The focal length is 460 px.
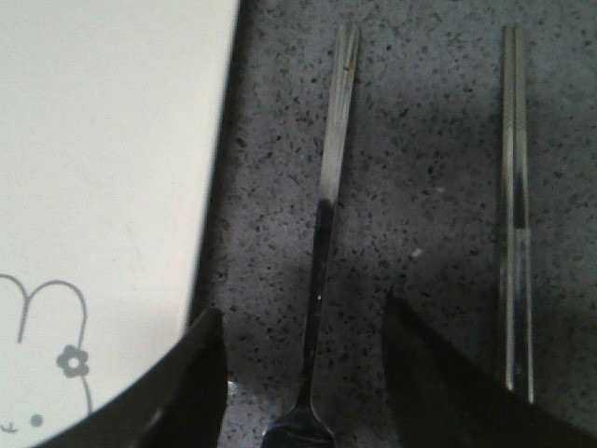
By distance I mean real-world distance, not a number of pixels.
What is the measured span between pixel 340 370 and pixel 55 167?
0.13 m

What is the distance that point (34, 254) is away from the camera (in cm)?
17.1

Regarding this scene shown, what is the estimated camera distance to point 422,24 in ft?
0.57

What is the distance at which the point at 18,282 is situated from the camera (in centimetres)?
17.0

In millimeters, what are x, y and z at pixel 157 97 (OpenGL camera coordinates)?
(-52, 44, -175)

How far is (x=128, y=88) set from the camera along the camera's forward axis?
0.18 meters

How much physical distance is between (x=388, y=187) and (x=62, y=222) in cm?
12.1

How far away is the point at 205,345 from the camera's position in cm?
9.3

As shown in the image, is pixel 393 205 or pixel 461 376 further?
pixel 393 205

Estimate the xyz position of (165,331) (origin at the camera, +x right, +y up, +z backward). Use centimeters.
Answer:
(-4.6, -4.2, -16.4)

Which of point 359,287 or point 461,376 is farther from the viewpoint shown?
point 359,287

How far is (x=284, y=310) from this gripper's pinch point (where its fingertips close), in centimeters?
4.9

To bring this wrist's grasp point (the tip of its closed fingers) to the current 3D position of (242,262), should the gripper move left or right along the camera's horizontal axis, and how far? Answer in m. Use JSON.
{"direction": "left", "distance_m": 0.023}

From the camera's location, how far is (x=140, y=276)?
168 millimetres

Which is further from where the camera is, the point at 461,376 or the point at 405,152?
the point at 405,152

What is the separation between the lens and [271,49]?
0.577ft

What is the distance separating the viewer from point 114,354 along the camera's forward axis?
0.17m

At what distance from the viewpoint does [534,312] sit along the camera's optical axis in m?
0.16

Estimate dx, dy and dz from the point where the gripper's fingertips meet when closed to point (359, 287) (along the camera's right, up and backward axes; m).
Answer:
(0.020, 0.005, -0.048)

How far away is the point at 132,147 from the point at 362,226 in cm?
9.1

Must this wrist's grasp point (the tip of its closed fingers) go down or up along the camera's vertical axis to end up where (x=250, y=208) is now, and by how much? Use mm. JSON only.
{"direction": "up", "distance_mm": 34}

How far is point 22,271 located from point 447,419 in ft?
0.53

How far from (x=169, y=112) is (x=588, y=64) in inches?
6.12

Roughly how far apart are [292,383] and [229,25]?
0.422ft

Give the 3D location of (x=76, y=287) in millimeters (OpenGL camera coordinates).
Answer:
(-80, -27, -169)
